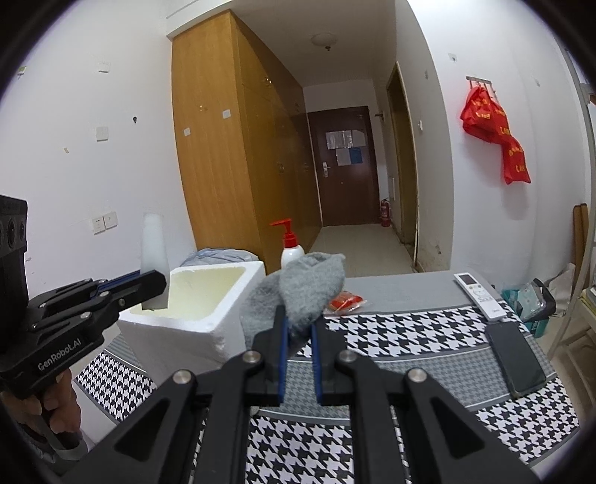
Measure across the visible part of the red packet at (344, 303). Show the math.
Real size: about 5.8 cm
Opposite edges: (334, 312), (356, 294)
Apparent size = sqrt((356 - 334)^2 + (312 - 294)^2) = 28 px
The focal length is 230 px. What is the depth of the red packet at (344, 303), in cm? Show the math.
Depth = focal length * real size / apparent size = 230 * 5.8 / 28 = 47.6 cm
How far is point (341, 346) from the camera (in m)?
0.089
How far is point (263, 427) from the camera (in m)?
0.232
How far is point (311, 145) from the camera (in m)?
3.529
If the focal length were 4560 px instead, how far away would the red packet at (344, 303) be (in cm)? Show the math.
Depth = focal length * real size / apparent size = 4560 * 5.8 / 28 = 944.6 cm
